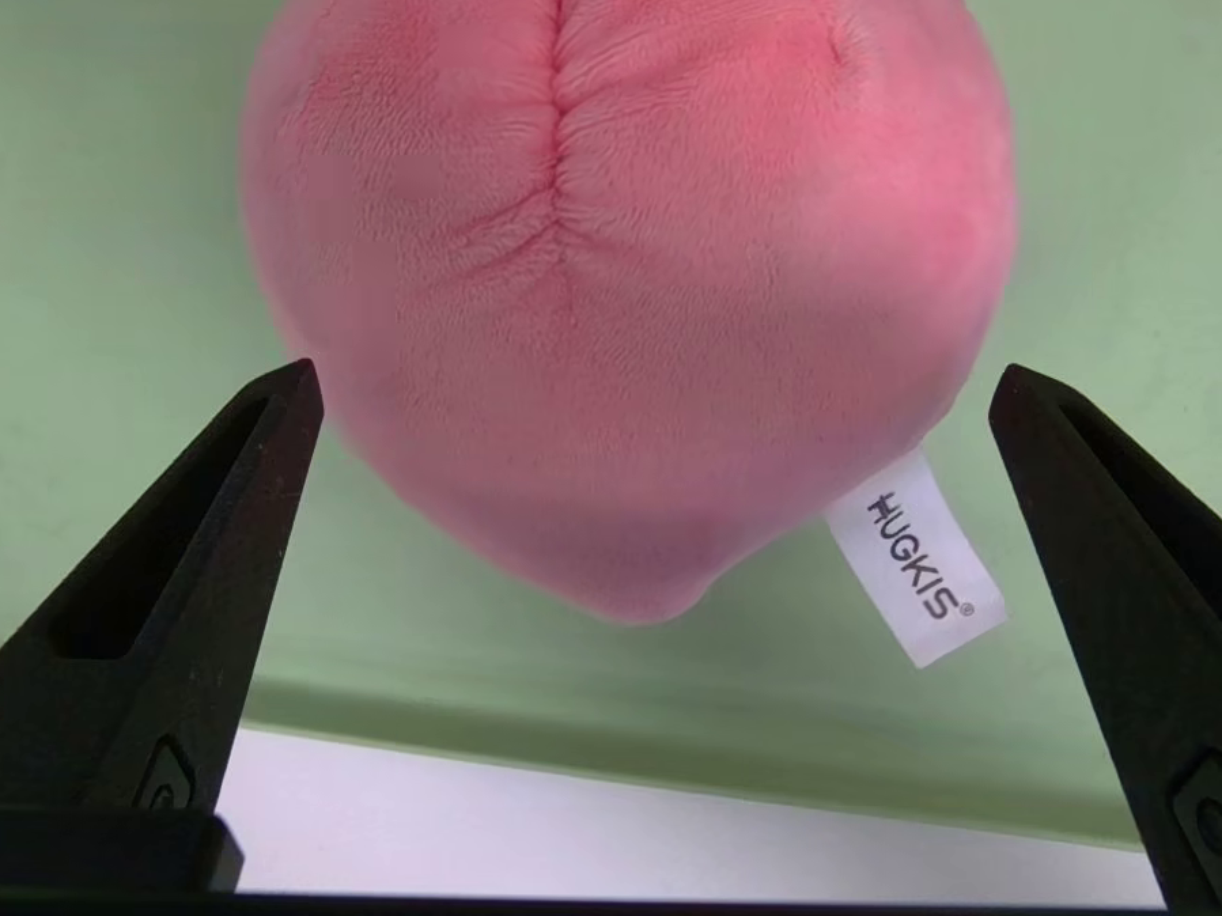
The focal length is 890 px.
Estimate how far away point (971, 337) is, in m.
0.132
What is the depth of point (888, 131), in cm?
11.1
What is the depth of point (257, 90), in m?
0.123
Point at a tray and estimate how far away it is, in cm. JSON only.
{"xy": [4, 75], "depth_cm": 20.3}
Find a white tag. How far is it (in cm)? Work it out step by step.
Pixel: (892, 523)
Endpoints: (865, 589), (963, 534)
Span in pixels = sqrt((963 - 865)**2 + (589 - 534)**2) = 112 px
True span ~ 2.0 cm
Distance = focal length * true span / span in pixels = 890 * 2.0 / 112 = 15.9 cm
